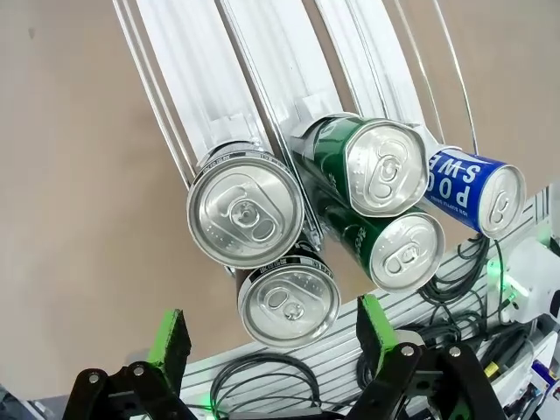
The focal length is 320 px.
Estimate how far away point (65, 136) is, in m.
0.244
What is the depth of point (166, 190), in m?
0.276
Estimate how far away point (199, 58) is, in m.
0.241
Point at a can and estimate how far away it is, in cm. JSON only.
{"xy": [246, 213], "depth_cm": 14.3}
